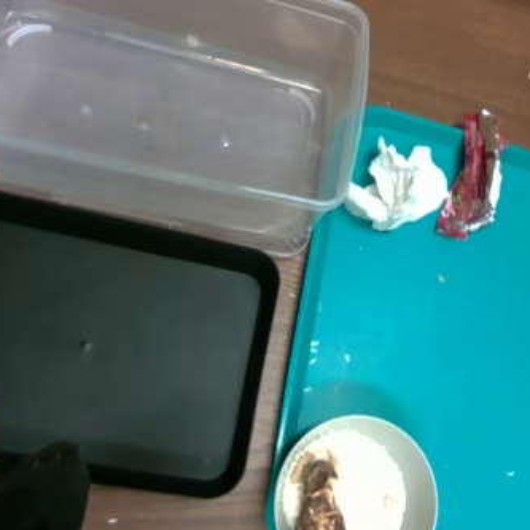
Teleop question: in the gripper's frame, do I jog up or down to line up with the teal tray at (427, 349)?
down
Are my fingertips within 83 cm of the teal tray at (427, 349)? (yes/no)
yes
